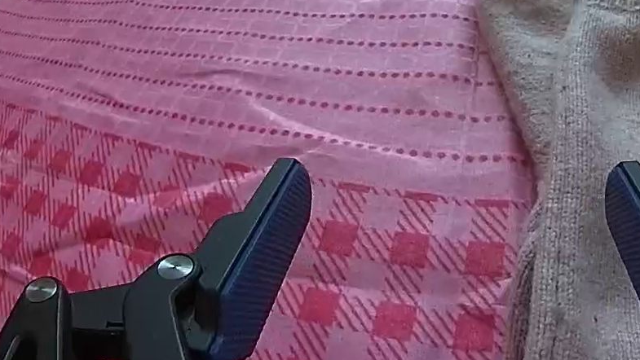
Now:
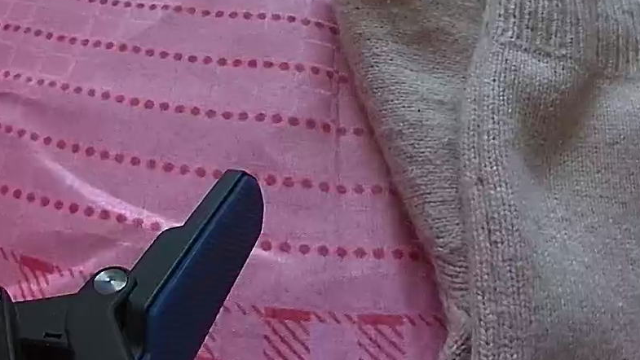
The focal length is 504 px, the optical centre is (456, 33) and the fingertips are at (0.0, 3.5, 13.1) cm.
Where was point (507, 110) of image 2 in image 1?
[588, 45]
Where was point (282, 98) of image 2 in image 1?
[435, 63]
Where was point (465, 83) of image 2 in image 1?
[564, 38]
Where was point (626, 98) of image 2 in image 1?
out of view
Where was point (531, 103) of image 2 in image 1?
[608, 41]
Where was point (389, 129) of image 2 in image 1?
[508, 71]
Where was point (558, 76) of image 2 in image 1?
[631, 23]
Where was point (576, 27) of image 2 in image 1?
out of view
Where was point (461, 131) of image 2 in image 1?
[557, 65]
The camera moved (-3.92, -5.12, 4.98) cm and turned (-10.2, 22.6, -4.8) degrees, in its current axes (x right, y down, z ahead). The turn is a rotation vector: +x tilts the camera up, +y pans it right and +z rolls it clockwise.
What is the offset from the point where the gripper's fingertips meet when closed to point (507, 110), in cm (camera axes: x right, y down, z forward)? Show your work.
In image 1: (588, 45)
Lens distortion: small
Without the rotation = (588, 45) rotated by (10.2, -22.6, 4.8) degrees = (388, -43)
Parallax in y = -43 − 110 = -153 px
Pixels from centre = -43 − 33 = -76 px
Depth = (focal length × move down − pixels from centre × move ahead) / parallax = (504 × (-5.12) − (-76) × 4.98) / (-153) = (-2580.48 − (-378.48)) / (-153) = -2202 / (-153) = 14.4 cm
Right of the camera = (x − centre x) × depth / focal length = (507 − 456) × 14.4 / 504 = 1.5 cm
Down from the camera = (y − centre y) × depth / focal length = (110 − 33) × 14.4 / 504 = 2.2 cm
Offset = (right, down, depth) − fingertips = (1.5, 2.2, 14.4) − (0.0, 3.5, 13.1) = (1.5, -1.3, 1.3) cm
Would the fingertips close on that exact spot? no
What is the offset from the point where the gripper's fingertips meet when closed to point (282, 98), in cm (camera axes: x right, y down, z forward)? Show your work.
In image 1: (435, 63)
Lens distortion: small
Without the rotation = (435, 63) rotated by (10.2, -22.6, 4.8) degrees = (221, -41)
Parallax in y = -41 − 98 = -139 px
Pixels from centre = -41 − 33 = -74 px
Depth = (focal length × move down − pixels from centre × move ahead) / parallax = (504 × (-5.12) − (-74) × 4.98) / (-139) = (-2580.48 − (-368.52)) / (-139) = -2211.96 / (-139) = 15.9 cm
Right of the camera ≈ -5.8 cm
Down from the camera ≈ 2.2 cm
Offset = (right, down, depth) − fingertips = (-5.8, 2.2, 15.9) − (0.0, 3.5, 13.1) = (-5.8, -1.3, 2.8) cm
Would the fingertips close on that exact spot? no
